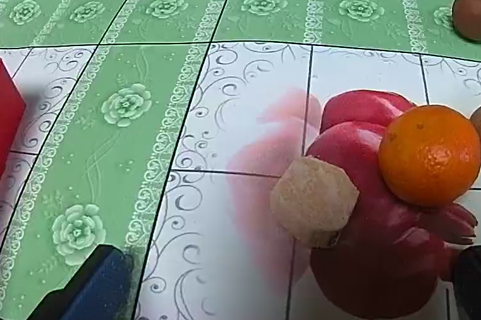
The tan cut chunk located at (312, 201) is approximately 2.4 centimeters in width.
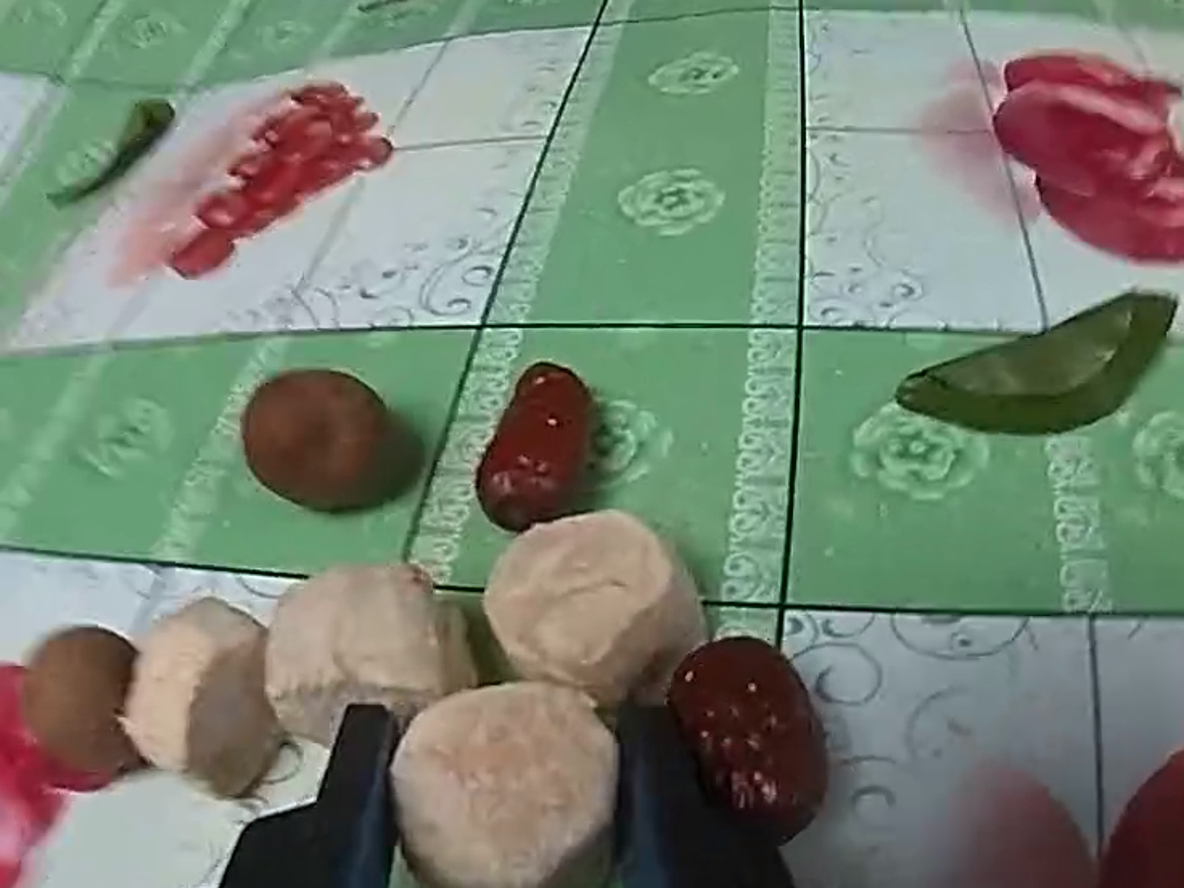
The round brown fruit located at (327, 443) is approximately 2.8 centimeters in width.
